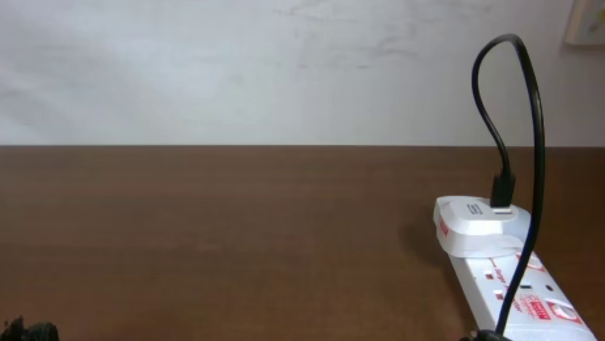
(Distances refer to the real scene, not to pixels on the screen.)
<question>What is the Euclidean distance between the spot at pixel x=292, y=160 and the spot at pixel x=45, y=132? No need to be exact. Reply in plain English.</question>
<answer>Going straight from the spot at pixel x=292, y=160 to the spot at pixel x=45, y=132 covers 383 millimeters.</answer>
<question>Identify the one closer to the camera: the spot at pixel x=292, y=160 or the spot at pixel x=294, y=271. Reply in plain English.</question>
<answer>In the depth comparison of the spot at pixel x=292, y=160 and the spot at pixel x=294, y=271, the closer one is the spot at pixel x=294, y=271.</answer>
<question>camera to the spot at pixel x=295, y=59 distance pls
No need to be exact. Reply in plain English.</question>
<answer>The distance between the lens and the spot at pixel x=295, y=59 is 573 millimeters.</answer>
